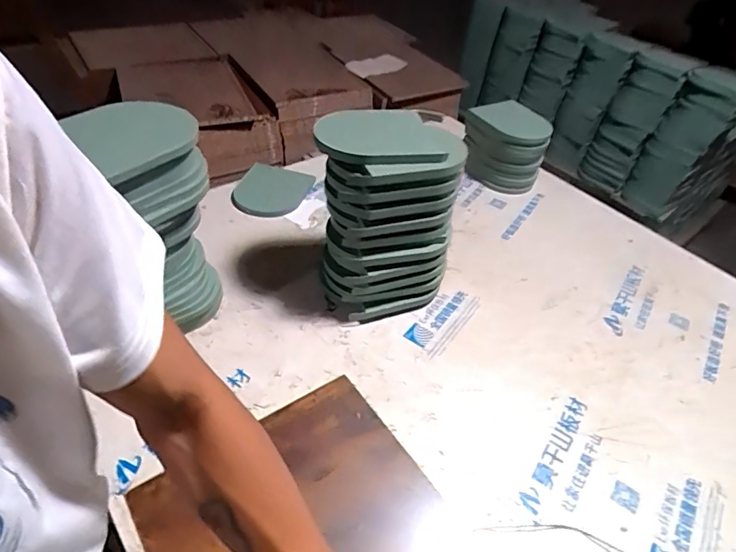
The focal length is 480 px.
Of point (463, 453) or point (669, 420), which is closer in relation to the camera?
point (463, 453)

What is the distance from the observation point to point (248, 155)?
1.418 metres

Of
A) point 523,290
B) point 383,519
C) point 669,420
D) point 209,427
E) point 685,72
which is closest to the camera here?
point 209,427

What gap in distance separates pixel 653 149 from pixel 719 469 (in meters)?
1.082

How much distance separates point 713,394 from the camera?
2.544 ft

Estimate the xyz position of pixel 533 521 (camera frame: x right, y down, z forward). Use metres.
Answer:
(0.208, 0.308, 0.607)

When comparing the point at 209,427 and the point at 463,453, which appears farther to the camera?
the point at 463,453

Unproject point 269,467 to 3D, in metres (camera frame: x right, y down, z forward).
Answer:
(-0.080, 0.156, 0.391)

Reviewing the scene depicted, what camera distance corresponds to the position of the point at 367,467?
0.631 meters

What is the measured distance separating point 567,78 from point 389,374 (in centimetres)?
115.9

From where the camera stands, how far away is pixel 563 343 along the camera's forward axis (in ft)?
2.626

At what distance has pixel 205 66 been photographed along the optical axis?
147.6 centimetres

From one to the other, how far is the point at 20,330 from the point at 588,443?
69.5cm

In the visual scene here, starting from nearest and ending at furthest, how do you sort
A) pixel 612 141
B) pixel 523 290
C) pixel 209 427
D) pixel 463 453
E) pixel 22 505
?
1. pixel 22 505
2. pixel 209 427
3. pixel 463 453
4. pixel 523 290
5. pixel 612 141

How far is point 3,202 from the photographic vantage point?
21.3 cm

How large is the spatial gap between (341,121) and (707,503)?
2.346 ft

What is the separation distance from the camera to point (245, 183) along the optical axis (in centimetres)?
102.8

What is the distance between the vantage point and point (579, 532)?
1.961 ft

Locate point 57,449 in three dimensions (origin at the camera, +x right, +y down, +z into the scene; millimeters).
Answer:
(-208, 117, 324)

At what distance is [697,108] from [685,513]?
3.577ft

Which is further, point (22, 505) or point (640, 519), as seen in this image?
point (640, 519)

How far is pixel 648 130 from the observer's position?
140.6cm

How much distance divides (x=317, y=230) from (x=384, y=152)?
335mm
